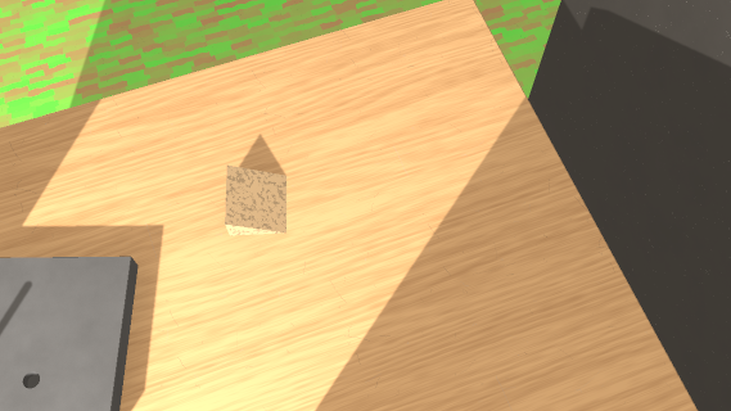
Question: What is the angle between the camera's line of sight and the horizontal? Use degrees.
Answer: Approximately 63°

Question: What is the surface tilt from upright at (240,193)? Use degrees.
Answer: Approximately 65°

